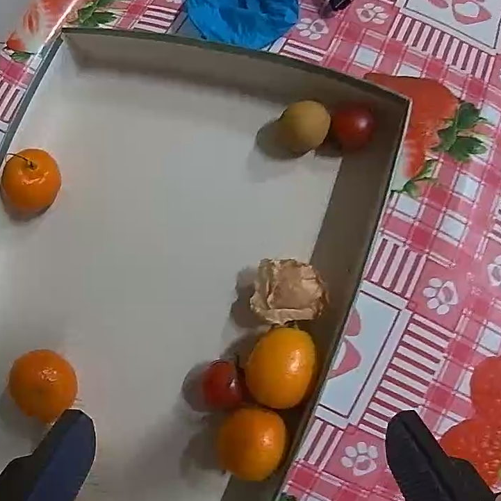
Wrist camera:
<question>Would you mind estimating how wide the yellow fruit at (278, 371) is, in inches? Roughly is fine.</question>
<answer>1 inch</answer>
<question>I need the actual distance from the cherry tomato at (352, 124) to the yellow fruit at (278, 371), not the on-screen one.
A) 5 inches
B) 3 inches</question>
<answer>A</answer>
